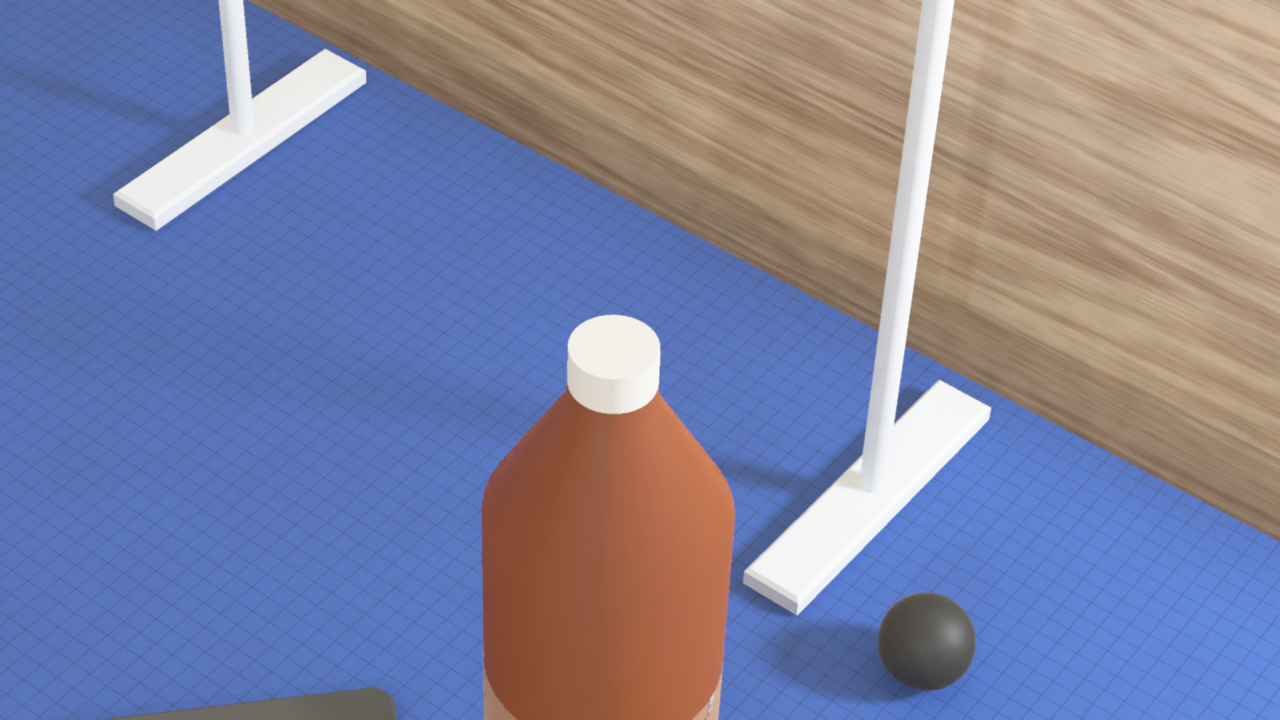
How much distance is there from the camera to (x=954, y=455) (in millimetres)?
1261

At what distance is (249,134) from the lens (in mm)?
1396

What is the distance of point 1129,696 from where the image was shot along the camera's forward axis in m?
1.159

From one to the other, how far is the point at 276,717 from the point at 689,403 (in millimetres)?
271

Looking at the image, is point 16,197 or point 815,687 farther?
point 16,197

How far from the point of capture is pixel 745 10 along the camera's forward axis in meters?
1.384

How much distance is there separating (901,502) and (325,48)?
0.452 metres

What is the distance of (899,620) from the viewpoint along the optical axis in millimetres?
1136

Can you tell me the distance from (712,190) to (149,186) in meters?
0.317

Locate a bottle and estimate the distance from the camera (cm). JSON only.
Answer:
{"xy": [606, 550], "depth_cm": 87.6}

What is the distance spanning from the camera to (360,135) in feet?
4.650

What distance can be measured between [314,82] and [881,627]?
0.480 metres

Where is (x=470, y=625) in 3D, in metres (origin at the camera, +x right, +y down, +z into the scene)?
(-0.076, 0.118, 1.176)

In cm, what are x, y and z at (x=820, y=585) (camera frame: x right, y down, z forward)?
(8.1, 10.2, 119.0)

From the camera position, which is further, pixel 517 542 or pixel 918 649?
pixel 918 649

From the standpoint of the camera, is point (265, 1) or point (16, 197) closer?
point (16, 197)

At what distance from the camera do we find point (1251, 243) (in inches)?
49.50

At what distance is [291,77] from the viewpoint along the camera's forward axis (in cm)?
143.2
